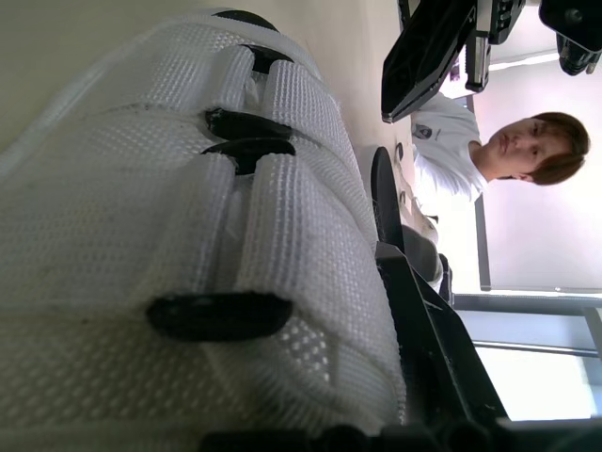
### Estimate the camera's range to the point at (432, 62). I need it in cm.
17.5cm

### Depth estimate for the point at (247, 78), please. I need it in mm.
80mm

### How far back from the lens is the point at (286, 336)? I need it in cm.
6.4cm

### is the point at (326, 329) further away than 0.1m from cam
no

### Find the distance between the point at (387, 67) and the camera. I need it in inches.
7.1in

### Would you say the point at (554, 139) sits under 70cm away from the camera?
no

